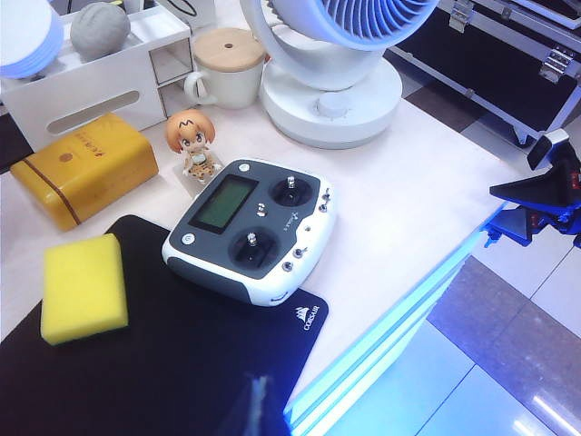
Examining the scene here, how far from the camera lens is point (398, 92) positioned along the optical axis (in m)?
0.598

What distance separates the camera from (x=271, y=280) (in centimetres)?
39.5

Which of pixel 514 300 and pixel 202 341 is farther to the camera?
pixel 514 300

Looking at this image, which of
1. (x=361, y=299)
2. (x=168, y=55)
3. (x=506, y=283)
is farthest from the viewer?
(x=506, y=283)

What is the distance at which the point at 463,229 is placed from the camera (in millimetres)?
515

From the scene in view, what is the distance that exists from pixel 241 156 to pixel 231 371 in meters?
0.293

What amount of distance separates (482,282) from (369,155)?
3.186ft

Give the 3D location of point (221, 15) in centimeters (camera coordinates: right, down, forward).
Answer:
(-14.9, -39.1, 79.6)

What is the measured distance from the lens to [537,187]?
0.499m

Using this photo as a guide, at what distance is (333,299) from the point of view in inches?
17.63

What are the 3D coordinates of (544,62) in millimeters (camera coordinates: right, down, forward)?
(885, -565, 1488)

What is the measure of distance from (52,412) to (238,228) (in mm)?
233

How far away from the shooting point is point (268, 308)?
43.4 centimetres

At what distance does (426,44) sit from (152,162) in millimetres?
1676

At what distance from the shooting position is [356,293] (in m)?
0.453

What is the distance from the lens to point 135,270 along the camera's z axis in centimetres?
45.4

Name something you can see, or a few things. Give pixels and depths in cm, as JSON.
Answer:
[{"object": "black mat", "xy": [153, 363], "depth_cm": 39.4}, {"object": "lidded mug", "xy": [227, 68], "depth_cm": 56.7}, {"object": "sponge", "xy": [83, 287], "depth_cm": 40.4}, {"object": "white organiser", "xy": [81, 81], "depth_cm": 48.8}, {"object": "small figurine", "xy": [192, 144], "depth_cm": 48.2}, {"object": "golden-yellow case", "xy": [86, 169], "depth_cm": 46.4}]

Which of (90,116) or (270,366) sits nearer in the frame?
(270,366)
